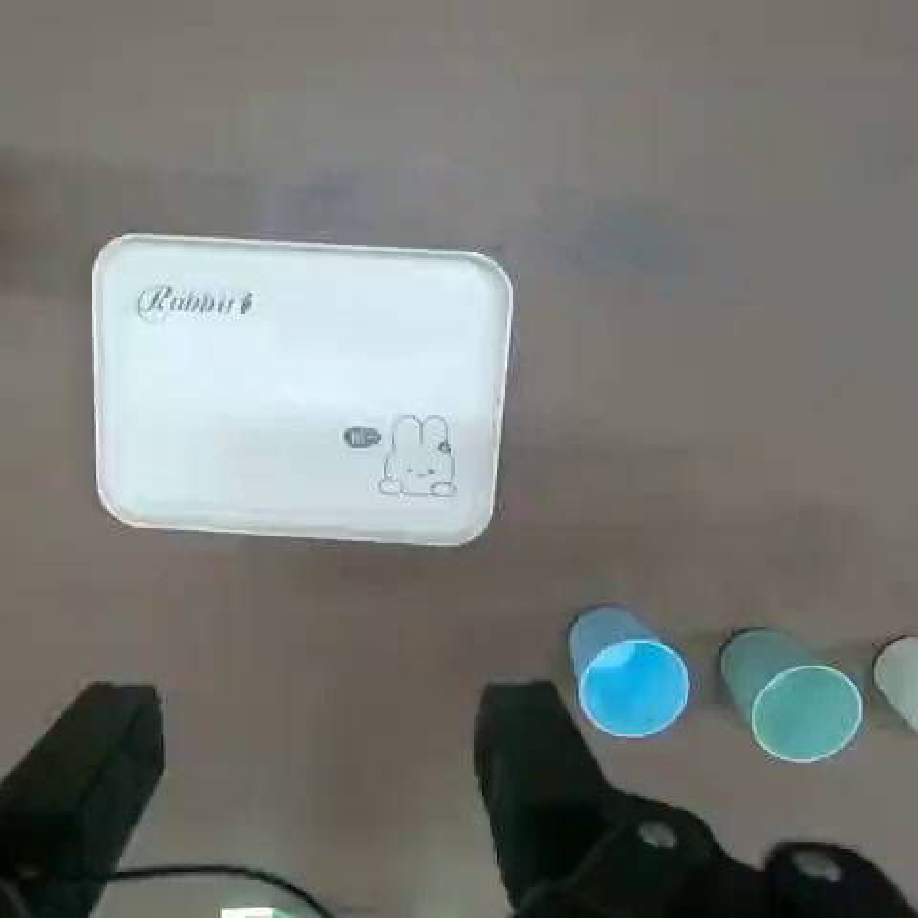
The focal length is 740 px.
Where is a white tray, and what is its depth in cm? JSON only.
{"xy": [305, 391], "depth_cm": 56.2}
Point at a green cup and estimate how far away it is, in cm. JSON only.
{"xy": [790, 699], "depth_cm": 55.6}
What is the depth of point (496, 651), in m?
0.604
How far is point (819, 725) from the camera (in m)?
0.538
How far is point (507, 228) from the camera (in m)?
0.532
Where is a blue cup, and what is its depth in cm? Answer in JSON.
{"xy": [632, 674], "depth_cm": 57.7}
